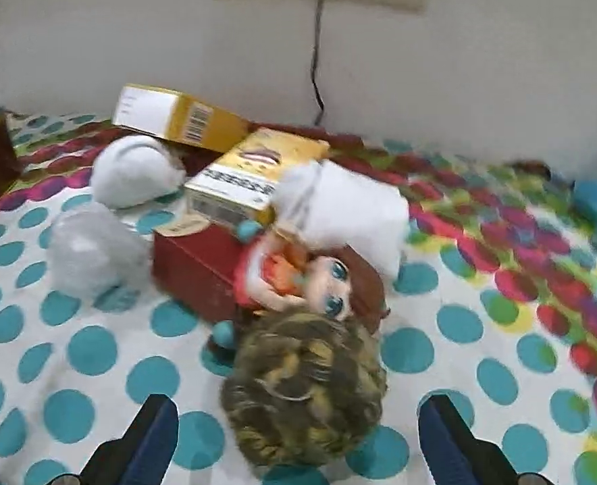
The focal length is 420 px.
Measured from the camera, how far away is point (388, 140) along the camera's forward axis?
0.40 meters

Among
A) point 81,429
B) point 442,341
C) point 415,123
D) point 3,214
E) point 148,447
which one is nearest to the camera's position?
point 148,447

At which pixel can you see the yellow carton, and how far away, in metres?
(252, 180), 0.243 metres

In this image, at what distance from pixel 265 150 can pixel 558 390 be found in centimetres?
22.9

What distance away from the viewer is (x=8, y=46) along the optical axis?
375 mm

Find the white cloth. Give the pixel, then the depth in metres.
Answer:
(347, 213), 0.230 metres

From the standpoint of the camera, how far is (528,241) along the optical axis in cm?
27.9

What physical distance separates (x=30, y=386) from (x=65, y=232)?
0.08 m

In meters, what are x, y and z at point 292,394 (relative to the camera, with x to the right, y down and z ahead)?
(-0.002, 0.047, 0.125)

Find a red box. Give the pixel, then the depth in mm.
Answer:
[198, 267], 189 mm

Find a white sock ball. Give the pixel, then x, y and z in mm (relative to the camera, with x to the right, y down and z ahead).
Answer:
(134, 173), at (-101, -45, 245)

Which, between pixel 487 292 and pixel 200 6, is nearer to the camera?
pixel 487 292

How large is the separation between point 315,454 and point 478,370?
107 millimetres

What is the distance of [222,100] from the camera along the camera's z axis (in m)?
0.40

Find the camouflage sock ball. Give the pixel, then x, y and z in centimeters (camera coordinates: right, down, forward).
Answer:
[306,386], at (0.3, 4.5, 12.5)

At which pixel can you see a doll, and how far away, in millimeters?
[306, 274], 167 millimeters

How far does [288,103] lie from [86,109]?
0.23m

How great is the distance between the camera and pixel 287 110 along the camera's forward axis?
39.8cm

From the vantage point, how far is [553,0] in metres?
0.27

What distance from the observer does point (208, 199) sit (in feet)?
0.75

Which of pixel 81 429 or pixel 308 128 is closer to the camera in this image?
pixel 81 429

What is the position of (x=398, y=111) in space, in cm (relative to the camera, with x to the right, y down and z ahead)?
(9.5, -12.6, 37.7)

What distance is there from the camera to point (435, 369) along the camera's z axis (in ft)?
0.63
